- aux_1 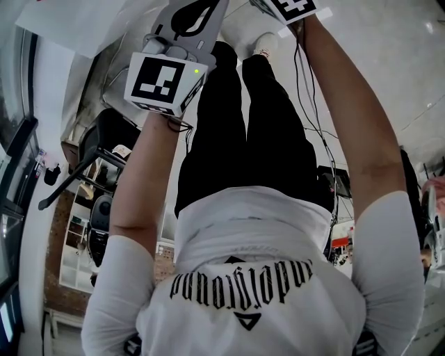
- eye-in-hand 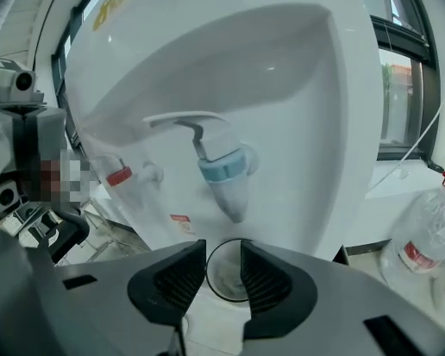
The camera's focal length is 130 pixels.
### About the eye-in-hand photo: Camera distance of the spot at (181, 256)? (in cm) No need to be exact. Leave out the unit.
7

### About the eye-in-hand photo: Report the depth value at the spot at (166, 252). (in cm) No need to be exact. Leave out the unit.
7

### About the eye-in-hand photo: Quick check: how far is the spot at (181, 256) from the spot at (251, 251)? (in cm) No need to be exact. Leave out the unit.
5

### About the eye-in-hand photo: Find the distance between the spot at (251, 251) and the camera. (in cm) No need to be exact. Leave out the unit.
8

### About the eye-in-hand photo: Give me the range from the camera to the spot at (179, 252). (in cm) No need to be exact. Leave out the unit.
8

